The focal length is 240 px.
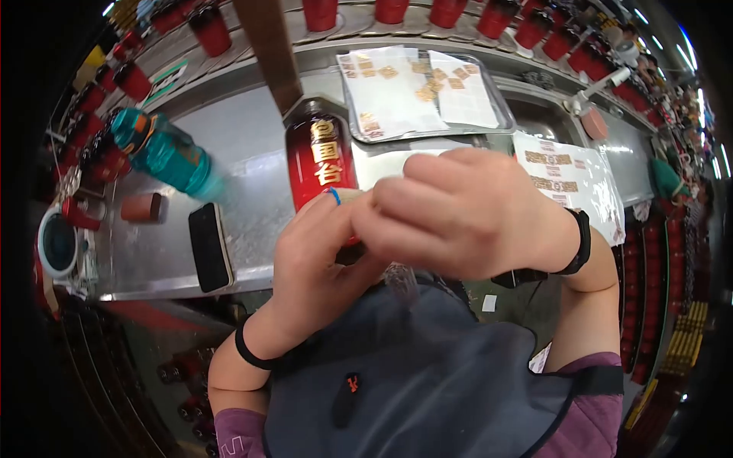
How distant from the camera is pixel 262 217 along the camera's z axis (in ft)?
1.155

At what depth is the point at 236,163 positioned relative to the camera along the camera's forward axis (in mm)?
357

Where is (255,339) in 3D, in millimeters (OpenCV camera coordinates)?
(-130, 108, 191)

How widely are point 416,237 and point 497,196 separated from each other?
0.045 meters

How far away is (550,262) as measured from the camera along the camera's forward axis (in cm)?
14.9

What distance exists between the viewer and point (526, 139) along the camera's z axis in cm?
42.3

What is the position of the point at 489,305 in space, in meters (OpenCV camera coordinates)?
(0.524, 0.372, 1.059)

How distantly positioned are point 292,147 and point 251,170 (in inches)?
6.63

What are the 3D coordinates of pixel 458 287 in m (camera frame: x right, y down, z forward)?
(0.158, 0.120, 0.481)

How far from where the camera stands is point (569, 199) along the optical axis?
0.431 meters

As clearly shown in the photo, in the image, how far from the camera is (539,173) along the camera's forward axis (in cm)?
42.3

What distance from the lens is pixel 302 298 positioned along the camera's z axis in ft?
0.510

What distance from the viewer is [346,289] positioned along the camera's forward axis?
0.547 feet

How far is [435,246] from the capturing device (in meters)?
0.110
